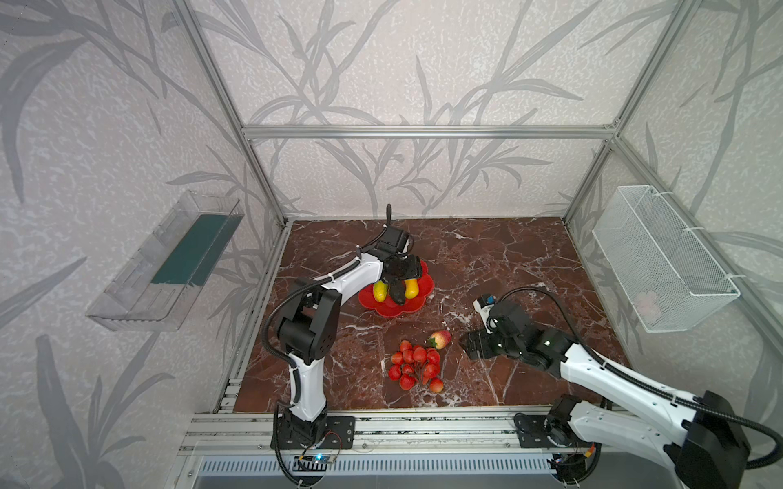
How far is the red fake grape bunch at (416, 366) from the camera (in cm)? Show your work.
Physical span ≈ 14.2 cm
Edges: (391, 364), (440, 367)
Span in pixels = sqrt((440 - 391)^2 + (367 - 364)^2) = 49 px
Focal length ≈ 300 px
Distance from the camera = focal length * physical span / span in pixels = 300 * 14.2 / 49 = 86.9 cm
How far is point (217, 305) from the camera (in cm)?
88.5
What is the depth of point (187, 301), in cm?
61.9
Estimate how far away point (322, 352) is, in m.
0.535
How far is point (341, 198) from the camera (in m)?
1.204
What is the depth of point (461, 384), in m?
0.835
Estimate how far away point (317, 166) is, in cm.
108.4
